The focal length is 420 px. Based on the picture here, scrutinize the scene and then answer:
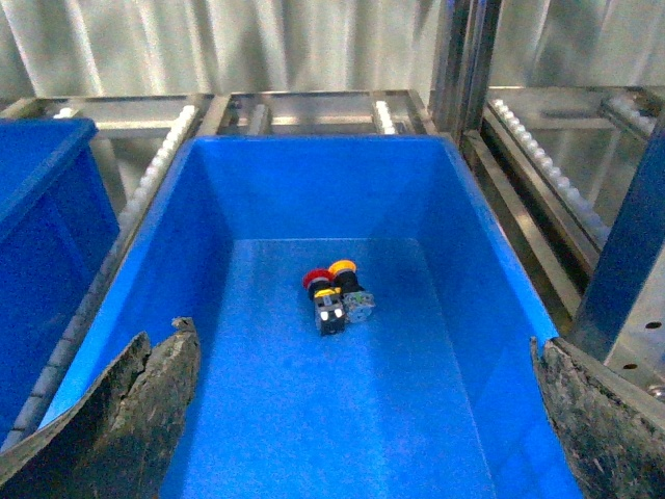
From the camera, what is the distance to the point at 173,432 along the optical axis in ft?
0.30

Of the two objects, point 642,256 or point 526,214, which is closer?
point 642,256

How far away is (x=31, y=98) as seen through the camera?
3.547ft

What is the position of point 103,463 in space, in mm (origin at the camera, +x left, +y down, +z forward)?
(38, 35, 68)

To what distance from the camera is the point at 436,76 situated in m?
0.88

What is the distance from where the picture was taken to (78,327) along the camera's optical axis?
514 mm

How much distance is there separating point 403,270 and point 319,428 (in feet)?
0.85

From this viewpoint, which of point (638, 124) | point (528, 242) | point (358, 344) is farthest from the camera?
point (638, 124)

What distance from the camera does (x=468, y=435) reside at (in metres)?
0.40

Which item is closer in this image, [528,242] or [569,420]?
[569,420]

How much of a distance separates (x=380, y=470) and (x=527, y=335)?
0.597ft

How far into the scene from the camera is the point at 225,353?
1.567 feet

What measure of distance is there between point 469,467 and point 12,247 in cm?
48.5

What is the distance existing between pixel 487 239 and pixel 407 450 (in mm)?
213

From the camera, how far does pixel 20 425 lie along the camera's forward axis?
0.41 meters

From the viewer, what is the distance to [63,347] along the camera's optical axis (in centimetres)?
48.6

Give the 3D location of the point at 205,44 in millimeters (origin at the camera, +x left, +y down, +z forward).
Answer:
(330, -544, 1062)
